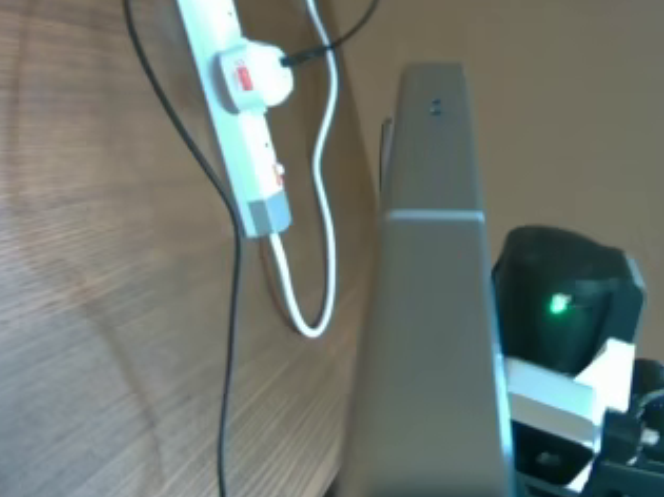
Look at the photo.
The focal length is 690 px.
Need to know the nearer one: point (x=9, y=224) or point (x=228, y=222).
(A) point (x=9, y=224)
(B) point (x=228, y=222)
A
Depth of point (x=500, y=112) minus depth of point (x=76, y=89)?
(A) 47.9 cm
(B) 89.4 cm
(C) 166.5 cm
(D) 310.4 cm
A
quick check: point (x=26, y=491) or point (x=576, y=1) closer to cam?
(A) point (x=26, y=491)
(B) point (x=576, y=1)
A
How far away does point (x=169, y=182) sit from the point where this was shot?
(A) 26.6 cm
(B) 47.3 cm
B
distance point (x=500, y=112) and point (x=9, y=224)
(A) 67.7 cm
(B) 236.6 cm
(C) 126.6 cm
A
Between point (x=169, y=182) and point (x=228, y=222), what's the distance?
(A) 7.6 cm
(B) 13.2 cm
A
